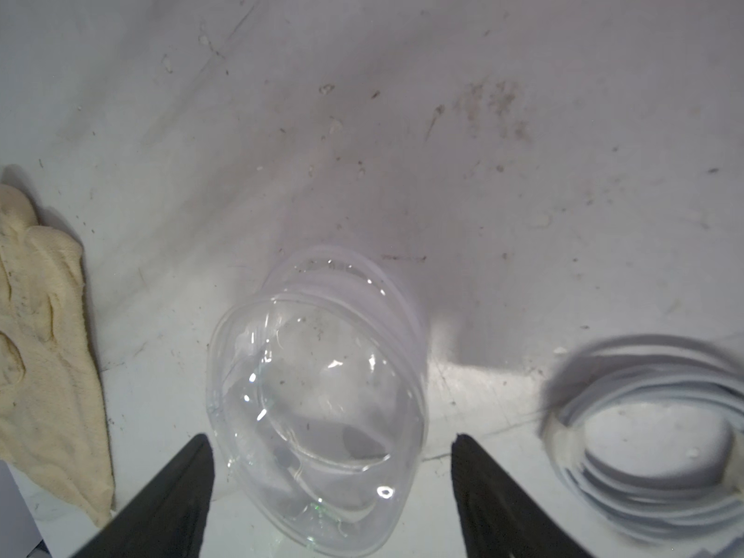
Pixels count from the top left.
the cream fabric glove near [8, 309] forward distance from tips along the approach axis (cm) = 10.4
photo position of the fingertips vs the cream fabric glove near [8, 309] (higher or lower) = lower
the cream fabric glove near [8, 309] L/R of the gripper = left
